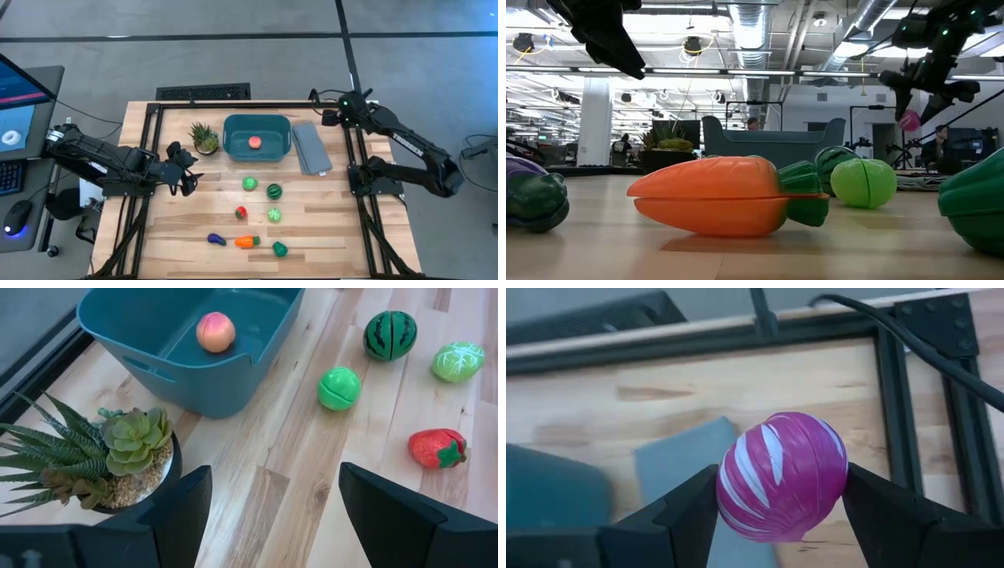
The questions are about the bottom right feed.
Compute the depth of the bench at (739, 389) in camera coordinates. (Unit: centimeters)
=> It's roughly 27.3 centimeters from the lens.
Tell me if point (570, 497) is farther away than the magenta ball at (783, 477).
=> Yes.
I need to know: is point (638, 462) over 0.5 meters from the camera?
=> No.
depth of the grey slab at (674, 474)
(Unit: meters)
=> It's 0.239 meters away.
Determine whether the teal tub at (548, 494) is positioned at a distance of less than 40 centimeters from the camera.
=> Yes.
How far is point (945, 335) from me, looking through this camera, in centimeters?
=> 21.8 centimeters.
